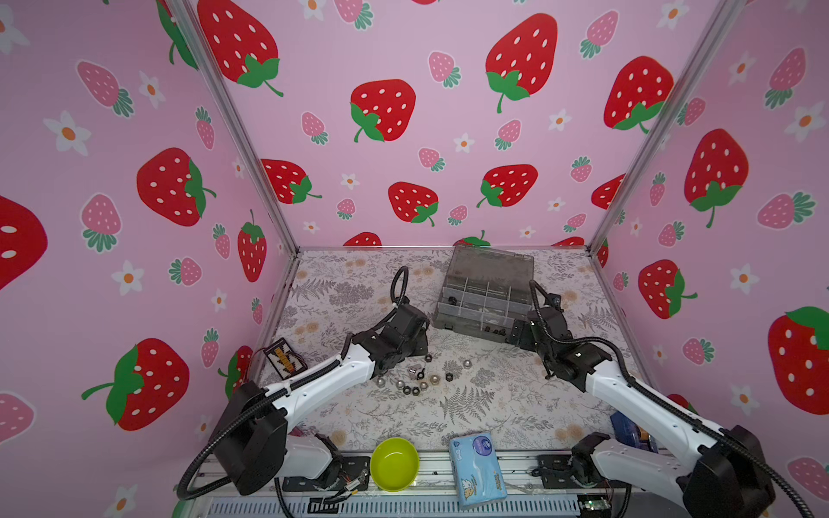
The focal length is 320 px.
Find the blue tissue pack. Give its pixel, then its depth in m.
(478, 475), 0.692 m
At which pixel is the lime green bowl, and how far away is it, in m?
(395, 462), 0.763 m
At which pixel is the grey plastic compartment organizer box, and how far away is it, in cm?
(489, 282), 114.9 cm
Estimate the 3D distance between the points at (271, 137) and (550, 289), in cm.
101.7
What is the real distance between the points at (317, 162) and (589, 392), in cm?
95.7
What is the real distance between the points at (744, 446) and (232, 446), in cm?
68.0
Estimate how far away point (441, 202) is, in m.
1.117
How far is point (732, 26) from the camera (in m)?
0.706
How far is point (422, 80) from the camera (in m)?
0.826
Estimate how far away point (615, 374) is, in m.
0.541
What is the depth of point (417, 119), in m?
0.899
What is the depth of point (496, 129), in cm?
92.6
